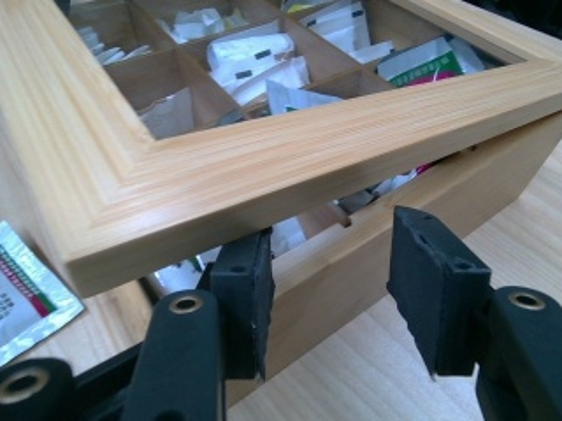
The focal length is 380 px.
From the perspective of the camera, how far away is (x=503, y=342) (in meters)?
0.059

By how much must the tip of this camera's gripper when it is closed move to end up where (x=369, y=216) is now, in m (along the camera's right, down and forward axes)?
(0.017, -0.004, 0.021)

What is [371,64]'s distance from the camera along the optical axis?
0.191 m

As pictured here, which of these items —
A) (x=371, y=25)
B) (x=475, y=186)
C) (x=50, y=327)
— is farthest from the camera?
(x=371, y=25)

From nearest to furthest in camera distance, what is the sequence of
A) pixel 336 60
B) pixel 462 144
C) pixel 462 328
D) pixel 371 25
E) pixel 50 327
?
pixel 462 328
pixel 462 144
pixel 50 327
pixel 336 60
pixel 371 25

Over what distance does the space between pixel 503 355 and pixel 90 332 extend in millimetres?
181

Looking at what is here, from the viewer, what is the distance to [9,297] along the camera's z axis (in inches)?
7.30

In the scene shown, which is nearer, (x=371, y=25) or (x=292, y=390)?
(x=292, y=390)

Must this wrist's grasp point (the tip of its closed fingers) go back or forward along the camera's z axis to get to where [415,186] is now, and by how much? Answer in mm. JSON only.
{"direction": "forward", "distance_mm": 23}

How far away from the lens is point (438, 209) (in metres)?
0.148

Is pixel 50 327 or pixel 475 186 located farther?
pixel 50 327

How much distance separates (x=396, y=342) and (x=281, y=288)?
92 millimetres

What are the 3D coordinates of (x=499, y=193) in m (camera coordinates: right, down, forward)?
(0.116, -0.009, 0.197)

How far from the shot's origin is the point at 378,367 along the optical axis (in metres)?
0.172

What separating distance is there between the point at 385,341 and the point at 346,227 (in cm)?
8.0

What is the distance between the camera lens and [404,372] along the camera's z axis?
6.71 inches

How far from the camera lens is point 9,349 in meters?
0.178

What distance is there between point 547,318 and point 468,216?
0.138 metres

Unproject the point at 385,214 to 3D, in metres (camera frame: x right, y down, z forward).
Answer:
(0.037, 0.002, 0.133)

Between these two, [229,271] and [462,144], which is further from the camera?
[462,144]

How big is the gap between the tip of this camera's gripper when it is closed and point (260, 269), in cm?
4.0

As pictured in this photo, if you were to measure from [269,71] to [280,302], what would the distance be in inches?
5.53

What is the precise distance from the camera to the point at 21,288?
19.0cm

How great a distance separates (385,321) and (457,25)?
169 mm

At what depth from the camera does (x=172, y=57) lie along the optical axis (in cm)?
20.4

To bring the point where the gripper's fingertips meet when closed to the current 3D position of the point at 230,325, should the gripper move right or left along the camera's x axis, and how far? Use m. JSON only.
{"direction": "left", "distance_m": 0.024}

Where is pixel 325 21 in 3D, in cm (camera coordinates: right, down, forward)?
(2.8, -11.9, 23.8)
